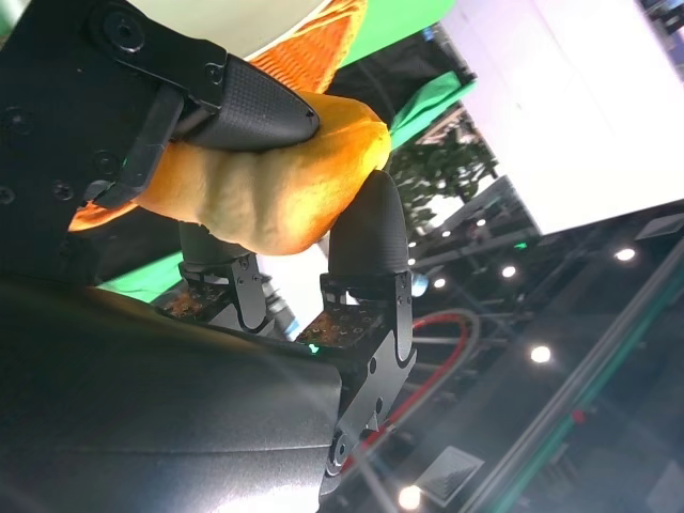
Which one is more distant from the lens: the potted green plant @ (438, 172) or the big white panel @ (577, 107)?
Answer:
the potted green plant
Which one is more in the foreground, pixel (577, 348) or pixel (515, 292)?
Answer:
pixel (577, 348)
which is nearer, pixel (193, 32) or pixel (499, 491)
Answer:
pixel (193, 32)
